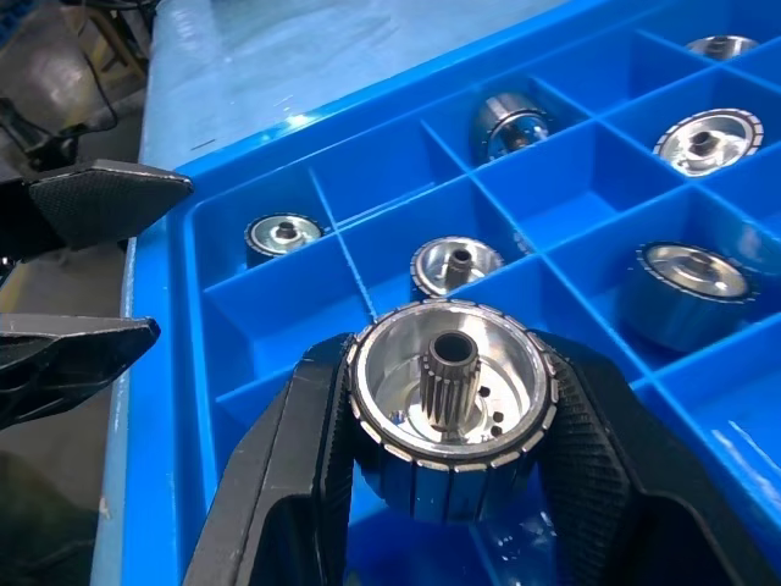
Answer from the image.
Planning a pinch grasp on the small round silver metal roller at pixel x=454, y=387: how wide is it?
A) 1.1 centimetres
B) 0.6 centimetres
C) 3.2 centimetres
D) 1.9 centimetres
C) 3.2 centimetres

